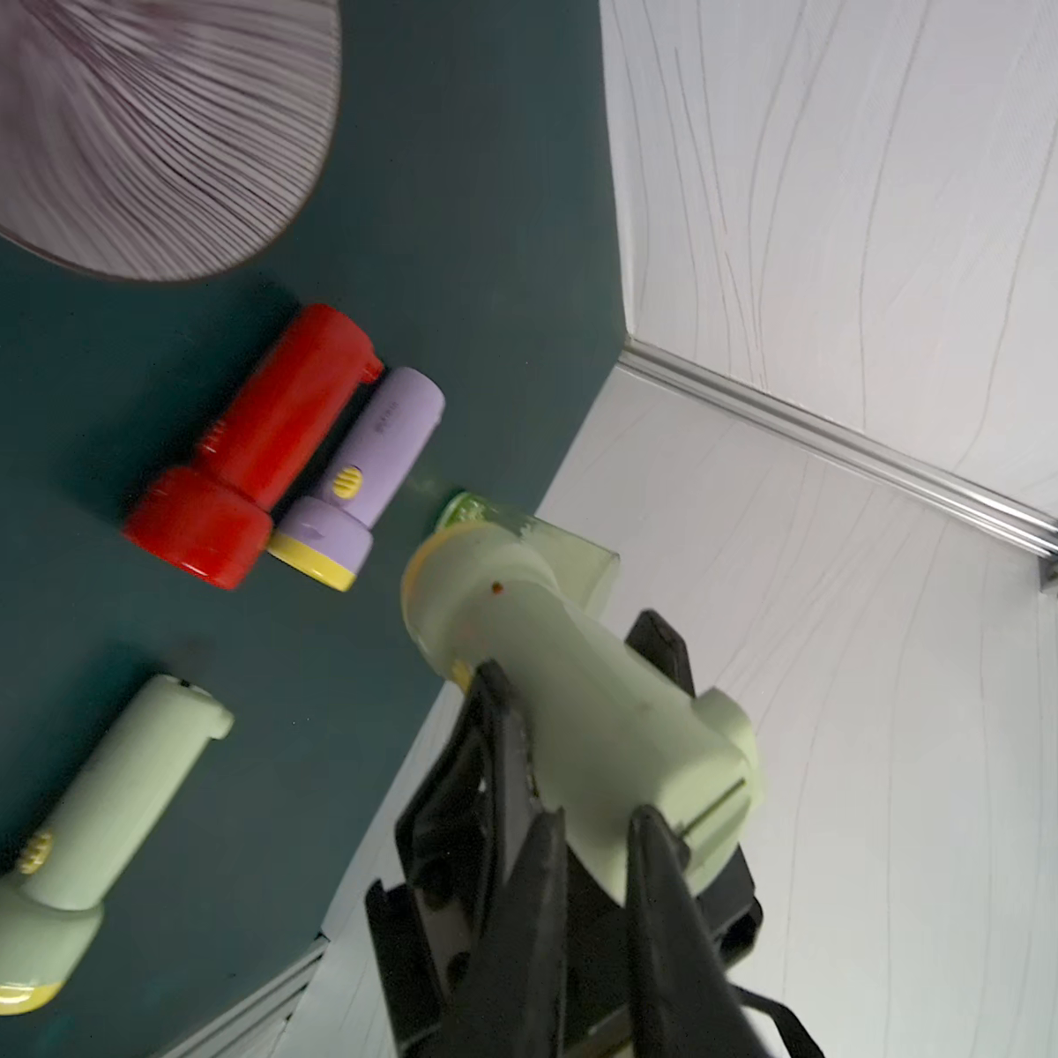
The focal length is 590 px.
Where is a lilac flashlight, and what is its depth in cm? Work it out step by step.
Location: (320, 541)
Edges: (304, 572), (416, 371)
Size in pixels = sqrt((416 - 304)^2 + (572 - 371)^2) = 230 px
True size ≈ 11.8 cm
Distance = focal length * true size / size in pixels = 590 * 11.8 / 230 = 30.3 cm
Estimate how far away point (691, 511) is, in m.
0.73
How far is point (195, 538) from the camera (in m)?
0.23
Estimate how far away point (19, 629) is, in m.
0.22
